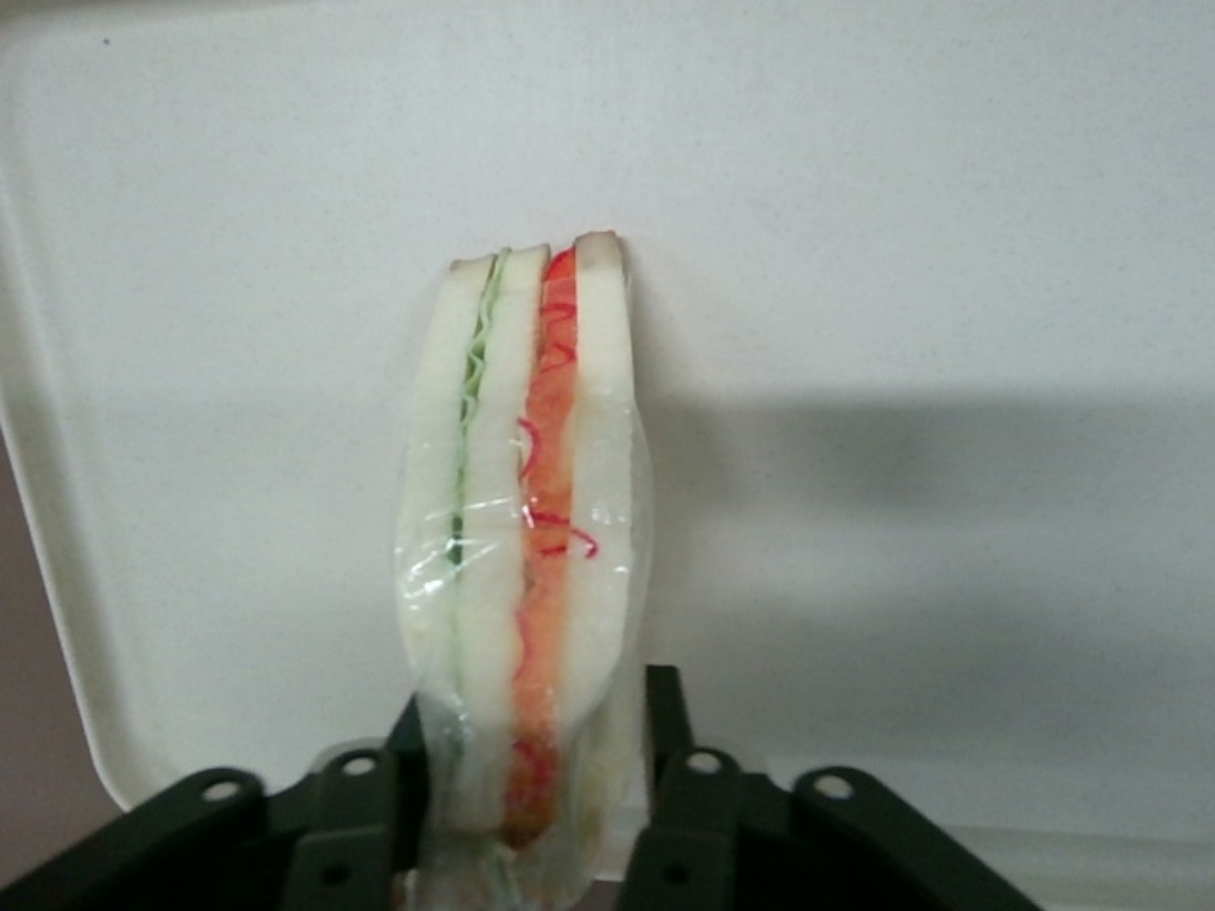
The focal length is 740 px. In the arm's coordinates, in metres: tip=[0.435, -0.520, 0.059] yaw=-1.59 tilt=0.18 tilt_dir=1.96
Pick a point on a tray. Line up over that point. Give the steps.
Tray: at (912, 228)
Going straight down, the gripper lands at: (558, 701)
Error right in the image ≈ 0.079 m
Error up in the image ≈ 0.103 m
Image right, in the arm's axes = (cos(yaw), sin(yaw)) = (cos(-1.59), sin(-1.59)) = (-0.019, -1.000)
Image up, in the arm's axes = (-sin(yaw), cos(yaw)) = (1.000, -0.019)
Move = error right × image right + error up × image up = 0.079 × (-0.019, -1.000) + 0.103 × (1.000, -0.019) = (0.101, -0.081) m
New position = tip + move = (0.435, -0.520) + (0.101, -0.081) = (0.536, -0.601) m
Length of the move = √(0.101² + (-0.081)²) = 0.129 m
Lined up to begin with (within 0.02 m)? 0.129 ≥ 0.02, so no
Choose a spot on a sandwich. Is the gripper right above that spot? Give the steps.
Sandwich: at (523, 551)
Going straight down, the gripper lands at: (558, 701)
Error right in the image ≈ -0.001 m
Error up in the image ≈ 0.042 m
Image right, in the arm's axes = (cos(yaw), sin(yaw)) = (cos(-1.59), sin(-1.59)) = (-0.019, -1.000)
Image up, in the arm's axes = (-sin(yaw), cos(yaw)) = (1.000, -0.019)
Move = error right × image right + error up × image up = -0.001 × (-0.019, -1.000) + 0.042 × (1.000, -0.019) = (0.042, 0.000) m
New position = tip + move = (0.435, -0.520) + (0.042, 0.000) = (0.477, -0.520) m
Length of the move = √(0.042² + 0.000²) = 0.042 m
Lined up (within 0.02 m)? 0.042 ≥ 0.02, so no
